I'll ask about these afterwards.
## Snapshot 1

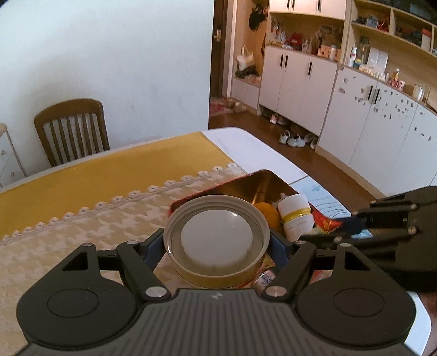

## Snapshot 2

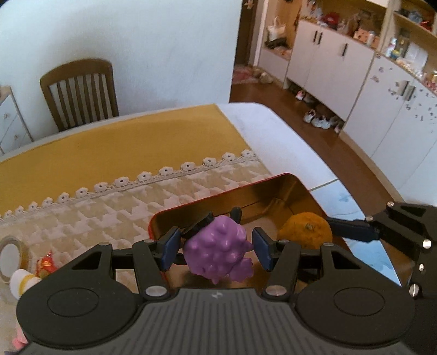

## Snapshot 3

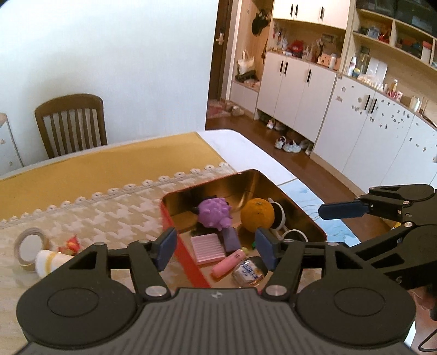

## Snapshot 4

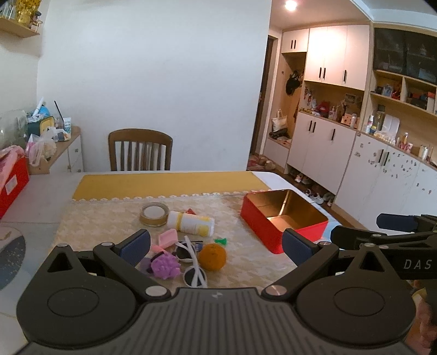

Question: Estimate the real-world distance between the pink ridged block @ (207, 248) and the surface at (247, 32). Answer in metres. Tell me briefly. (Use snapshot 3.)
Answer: Roughly 3.103 meters.

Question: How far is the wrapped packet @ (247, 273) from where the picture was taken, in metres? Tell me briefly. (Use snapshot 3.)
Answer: It's 0.242 meters away.

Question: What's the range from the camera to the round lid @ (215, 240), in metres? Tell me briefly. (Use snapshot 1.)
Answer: Maybe 0.137 meters.

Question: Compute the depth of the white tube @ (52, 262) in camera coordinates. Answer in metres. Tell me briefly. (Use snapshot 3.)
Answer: 0.186 meters from the camera.

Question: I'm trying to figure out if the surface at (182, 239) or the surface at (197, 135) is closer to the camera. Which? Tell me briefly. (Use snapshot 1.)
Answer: The surface at (182, 239), by the look of it.

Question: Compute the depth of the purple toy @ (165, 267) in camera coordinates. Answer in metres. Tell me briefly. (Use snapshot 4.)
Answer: Looks like 0.323 meters.

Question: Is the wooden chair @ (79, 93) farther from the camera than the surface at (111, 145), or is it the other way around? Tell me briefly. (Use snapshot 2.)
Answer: Looks like the wooden chair @ (79, 93).

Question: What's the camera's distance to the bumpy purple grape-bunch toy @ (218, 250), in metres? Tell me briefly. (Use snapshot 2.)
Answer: Its depth is about 0.135 meters.

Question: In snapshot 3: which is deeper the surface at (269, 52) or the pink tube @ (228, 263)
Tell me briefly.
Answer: That's the surface at (269, 52).

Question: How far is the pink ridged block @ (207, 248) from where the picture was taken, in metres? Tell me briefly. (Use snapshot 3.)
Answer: 0.276 meters from the camera.

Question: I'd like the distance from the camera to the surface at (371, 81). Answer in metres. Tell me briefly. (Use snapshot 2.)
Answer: Its depth is about 1.194 meters.

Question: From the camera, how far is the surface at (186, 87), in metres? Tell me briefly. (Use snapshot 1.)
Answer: About 1.137 meters.

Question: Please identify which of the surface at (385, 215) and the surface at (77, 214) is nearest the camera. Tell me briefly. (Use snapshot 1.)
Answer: Pretty sure it's the surface at (385, 215).

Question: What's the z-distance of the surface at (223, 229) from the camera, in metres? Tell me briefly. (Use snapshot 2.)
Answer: Roughly 0.140 meters.

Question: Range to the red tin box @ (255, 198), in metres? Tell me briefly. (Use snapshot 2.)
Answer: Roughly 0.251 meters.

